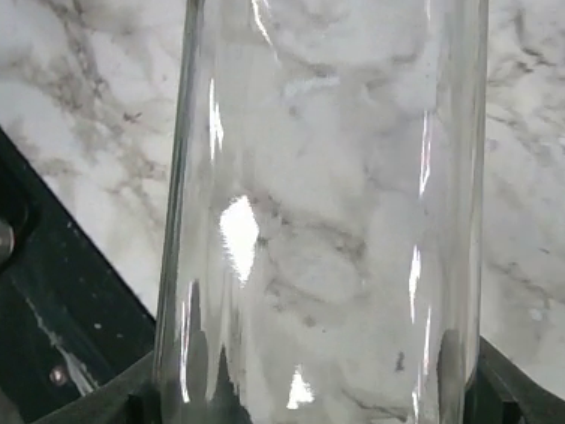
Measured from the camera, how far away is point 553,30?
10.67 inches

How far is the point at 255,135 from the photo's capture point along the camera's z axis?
10.5 cm

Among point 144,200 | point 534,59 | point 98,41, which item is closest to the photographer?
point 534,59

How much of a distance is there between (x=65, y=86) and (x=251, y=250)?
37.1 cm

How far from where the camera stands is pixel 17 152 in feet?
1.519

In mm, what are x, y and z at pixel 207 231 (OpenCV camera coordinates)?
(-11, 3, 105)

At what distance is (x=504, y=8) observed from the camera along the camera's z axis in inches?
11.18

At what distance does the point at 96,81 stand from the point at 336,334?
360 millimetres

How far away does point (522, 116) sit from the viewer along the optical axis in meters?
0.275

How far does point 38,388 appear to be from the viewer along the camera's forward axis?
0.429 meters

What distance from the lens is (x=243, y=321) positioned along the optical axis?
10.1 cm

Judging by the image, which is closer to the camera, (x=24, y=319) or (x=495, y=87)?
(x=495, y=87)

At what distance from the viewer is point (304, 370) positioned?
0.322 feet

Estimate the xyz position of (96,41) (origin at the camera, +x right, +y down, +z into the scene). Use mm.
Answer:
(-113, -104, 425)

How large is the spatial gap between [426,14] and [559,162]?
7.32 inches

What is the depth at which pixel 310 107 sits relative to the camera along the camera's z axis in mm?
104

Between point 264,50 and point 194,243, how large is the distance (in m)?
0.033

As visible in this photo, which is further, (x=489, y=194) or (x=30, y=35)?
(x=30, y=35)

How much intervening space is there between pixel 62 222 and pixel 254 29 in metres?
0.352

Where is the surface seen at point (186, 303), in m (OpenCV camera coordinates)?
(-0.015, 0.015, 0.105)

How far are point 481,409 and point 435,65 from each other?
57mm

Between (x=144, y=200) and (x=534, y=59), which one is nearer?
(x=534, y=59)

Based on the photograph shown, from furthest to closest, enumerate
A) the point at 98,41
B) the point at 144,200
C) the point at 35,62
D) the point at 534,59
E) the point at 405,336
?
the point at 35,62
the point at 98,41
the point at 144,200
the point at 534,59
the point at 405,336
